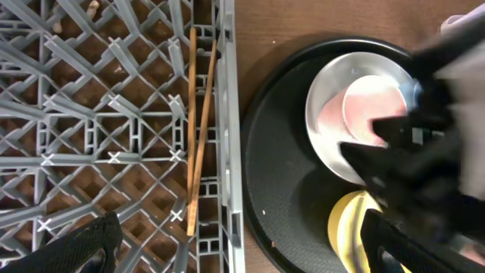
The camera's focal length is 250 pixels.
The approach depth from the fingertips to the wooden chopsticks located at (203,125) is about 20.5 cm.
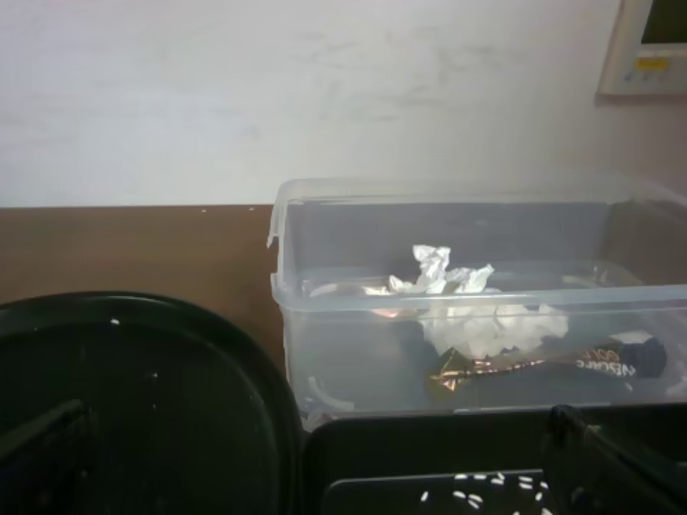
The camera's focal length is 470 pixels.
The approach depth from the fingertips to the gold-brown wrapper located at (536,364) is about 16.2 cm.
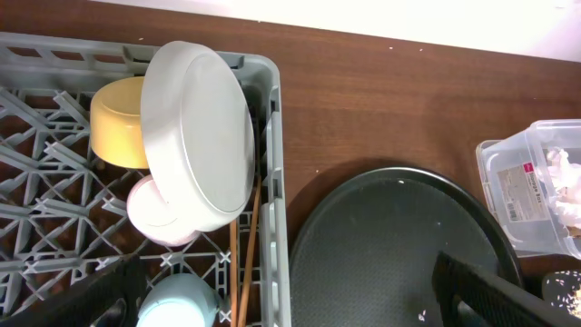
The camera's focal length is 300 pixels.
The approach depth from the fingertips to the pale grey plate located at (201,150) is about 14.9 cm.
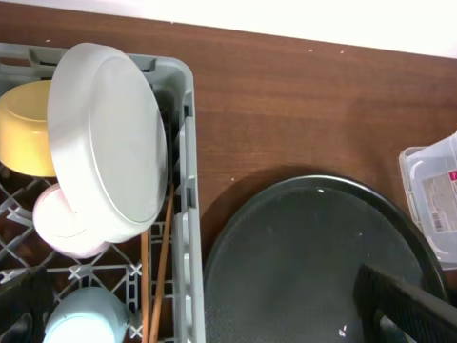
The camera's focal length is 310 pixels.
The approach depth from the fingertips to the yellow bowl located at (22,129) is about 18.9 cm.
